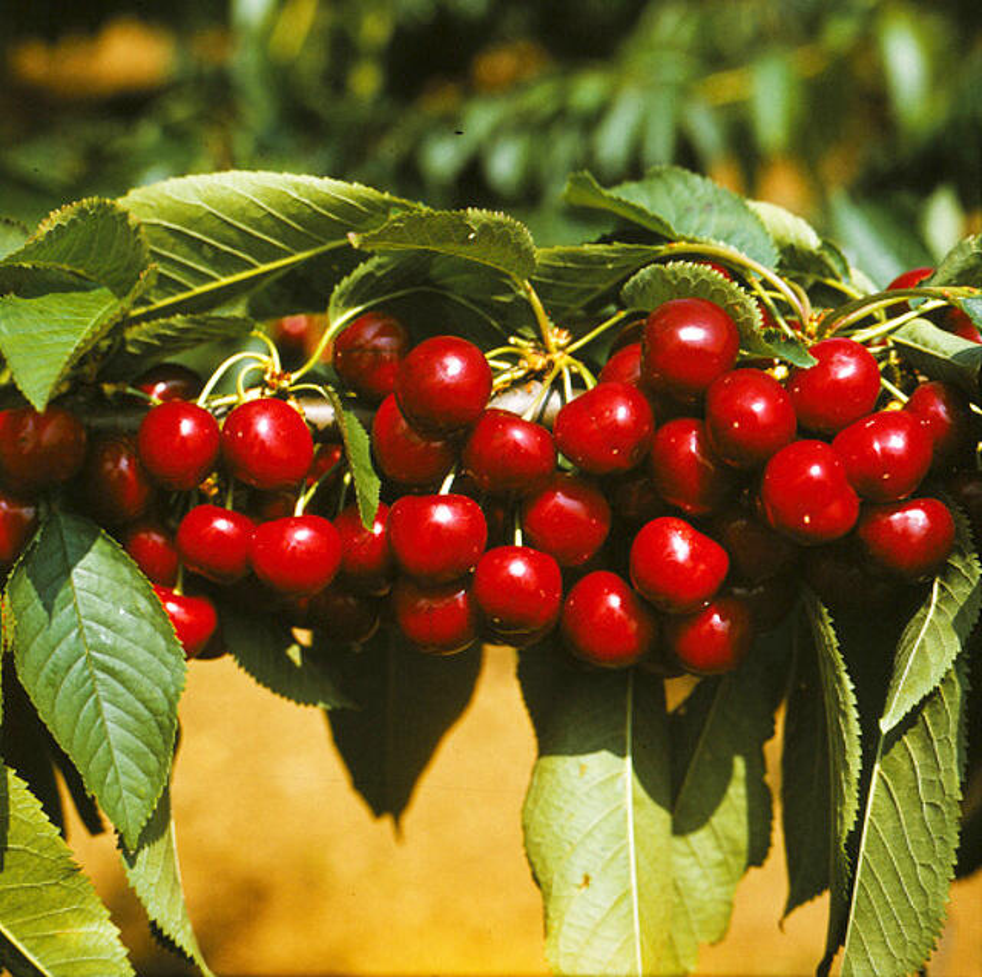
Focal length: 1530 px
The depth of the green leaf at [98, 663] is 35.6 cm.
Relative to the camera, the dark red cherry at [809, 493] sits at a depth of 34.1 cm.
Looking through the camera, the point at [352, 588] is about 38.3 cm away.
